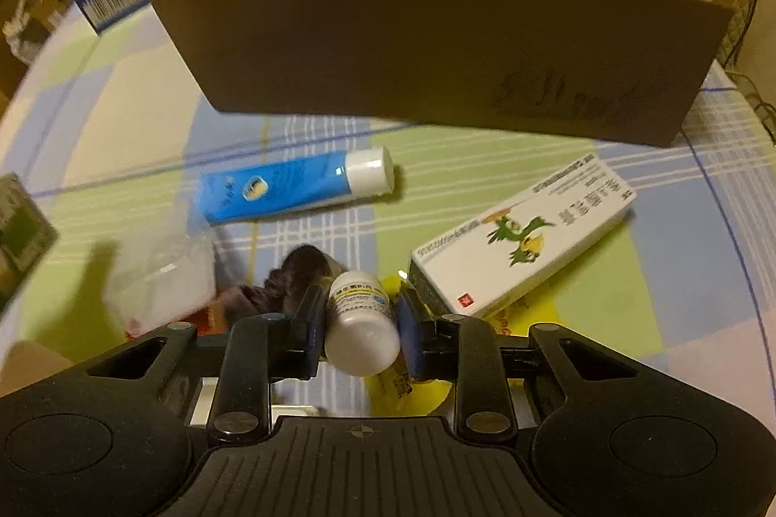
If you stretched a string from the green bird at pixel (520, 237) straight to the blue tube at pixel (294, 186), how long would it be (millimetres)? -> 137 mm
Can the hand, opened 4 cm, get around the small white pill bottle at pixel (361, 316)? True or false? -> True
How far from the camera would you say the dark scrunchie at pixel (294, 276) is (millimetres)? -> 198 mm
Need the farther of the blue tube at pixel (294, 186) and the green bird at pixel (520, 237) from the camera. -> The blue tube
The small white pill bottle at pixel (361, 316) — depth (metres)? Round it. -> 0.12 m
